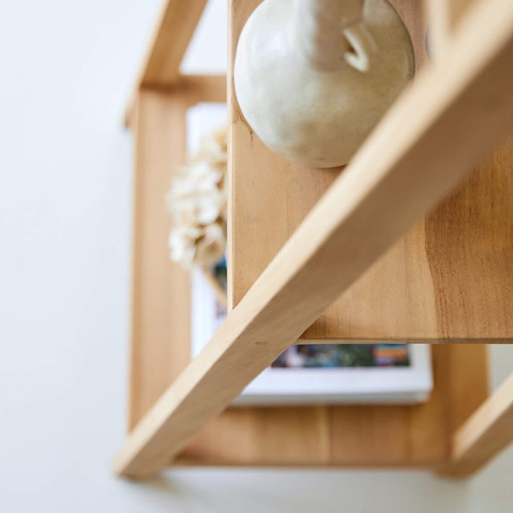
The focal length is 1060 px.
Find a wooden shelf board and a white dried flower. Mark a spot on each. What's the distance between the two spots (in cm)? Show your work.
Wooden shelf board: pixel (264, 423), depth ≈ 95.3 cm
White dried flower: pixel (200, 205), depth ≈ 92.3 cm
Offset across the image ≈ 20.2 cm
Depth offset = 95.3 - 92.3 = 3.0 cm
Distance = sqrt(offset across the image^2 + depth offset^2) = sqrt(20.2^2 + 3.0^2) = 20.4 cm
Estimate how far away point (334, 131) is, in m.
0.625
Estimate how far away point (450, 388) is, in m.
0.976
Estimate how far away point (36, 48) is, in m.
1.074
